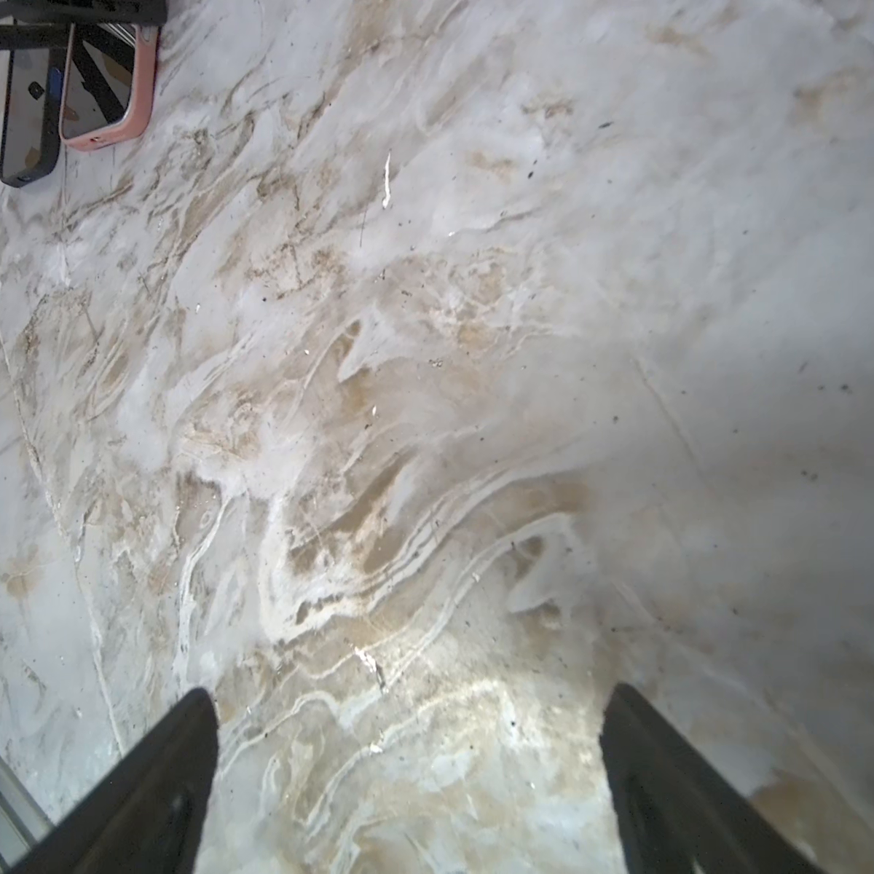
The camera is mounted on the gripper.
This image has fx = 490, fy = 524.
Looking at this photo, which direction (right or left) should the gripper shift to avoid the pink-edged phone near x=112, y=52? Right
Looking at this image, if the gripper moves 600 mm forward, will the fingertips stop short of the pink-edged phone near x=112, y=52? No
